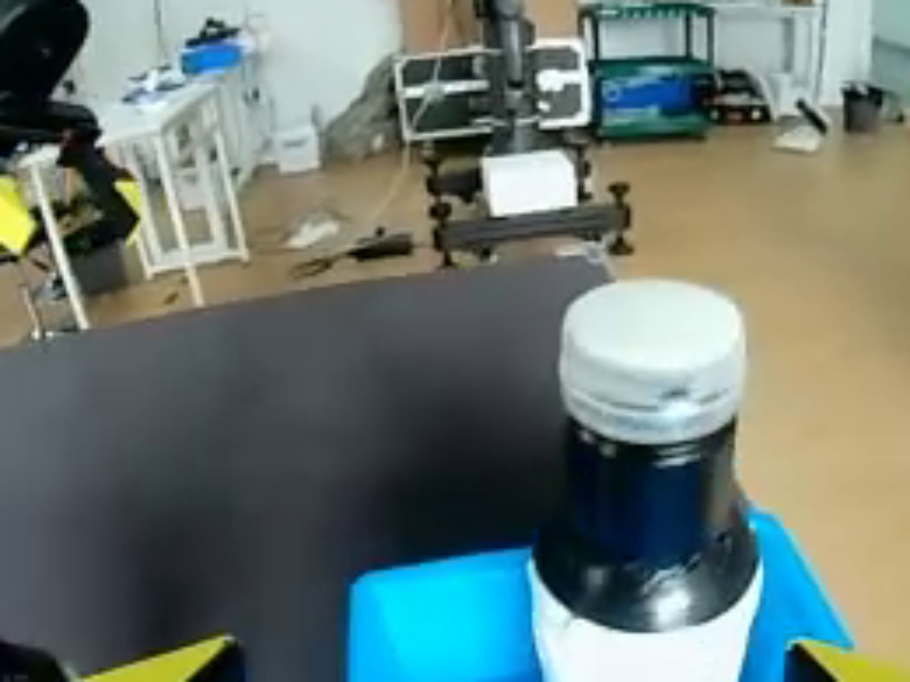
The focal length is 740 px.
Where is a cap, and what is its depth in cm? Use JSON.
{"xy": [652, 347], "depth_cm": 14.8}
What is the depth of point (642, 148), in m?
3.574
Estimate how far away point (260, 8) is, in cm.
341.0
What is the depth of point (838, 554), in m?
1.366
